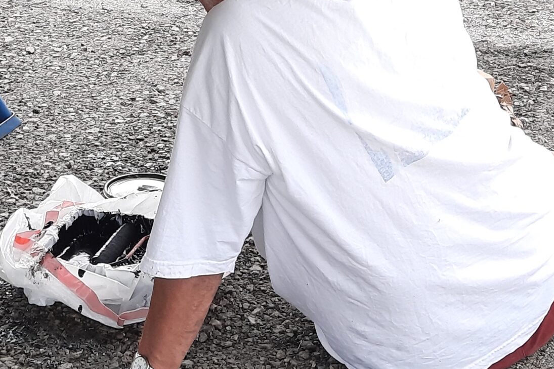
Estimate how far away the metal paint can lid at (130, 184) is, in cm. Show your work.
Edges: (103, 188), (165, 178)
Actual size ≈ 10.8 cm
Size in the image = √((165 − 103)² + (188 − 178)²) = 63 px
Focal length ≈ 3110 px
Distance from the camera = focal length × actual size ÷ size in the image = 3110 × 10.8 ÷ 63 = 533.1 cm
